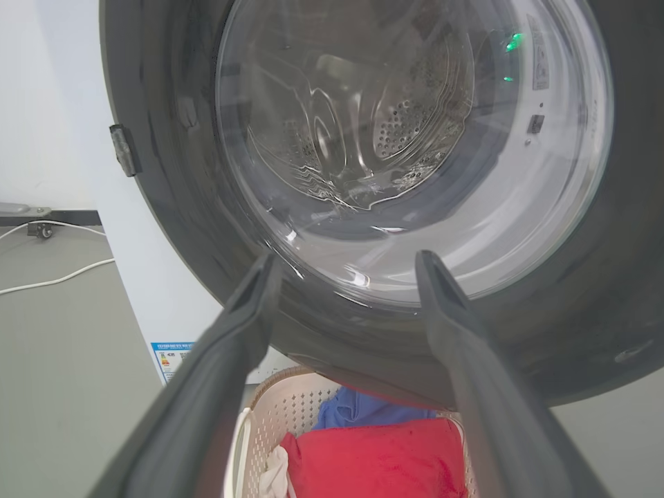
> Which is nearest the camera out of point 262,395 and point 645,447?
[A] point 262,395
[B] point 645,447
A
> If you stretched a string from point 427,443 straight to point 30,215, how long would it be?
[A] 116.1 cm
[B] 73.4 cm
A
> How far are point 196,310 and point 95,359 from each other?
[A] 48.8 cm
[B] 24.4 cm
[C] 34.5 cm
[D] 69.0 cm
C
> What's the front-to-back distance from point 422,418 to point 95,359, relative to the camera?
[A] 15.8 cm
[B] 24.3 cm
B
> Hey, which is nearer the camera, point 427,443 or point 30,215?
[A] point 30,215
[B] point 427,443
B
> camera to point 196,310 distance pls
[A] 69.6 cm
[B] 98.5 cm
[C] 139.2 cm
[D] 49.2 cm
D
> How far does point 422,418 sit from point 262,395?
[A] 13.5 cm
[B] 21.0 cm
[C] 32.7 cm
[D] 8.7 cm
B
